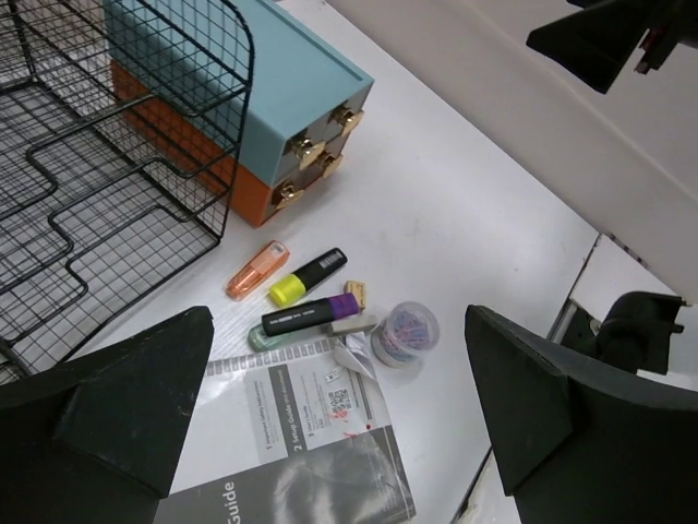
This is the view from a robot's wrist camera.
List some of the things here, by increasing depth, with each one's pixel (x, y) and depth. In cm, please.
- setup guide booklet: [293, 435], 40.6 cm
- blue box: [305, 94], 43.1 cm
- clear plastic container: [409, 332], 45.0 cm
- purple black marker: [327, 310], 45.5 cm
- yellow black highlighter: [290, 288], 46.5 cm
- orange box: [251, 199], 47.2 cm
- orange highlighter: [274, 255], 48.1 cm
- white eraser: [361, 322], 48.5 cm
- small wooden block: [358, 288], 50.1 cm
- black wire basket: [122, 121], 51.1 cm

